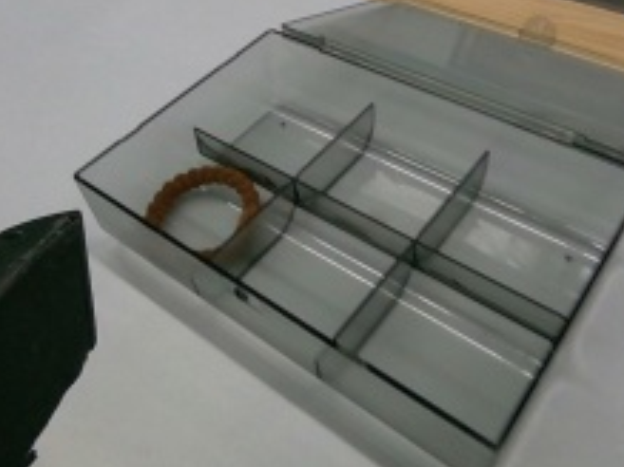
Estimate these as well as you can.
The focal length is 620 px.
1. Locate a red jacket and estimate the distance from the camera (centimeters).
No red jacket in view, so I can't say.
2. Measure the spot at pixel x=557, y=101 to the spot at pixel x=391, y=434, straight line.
Estimated: 19.7 cm.
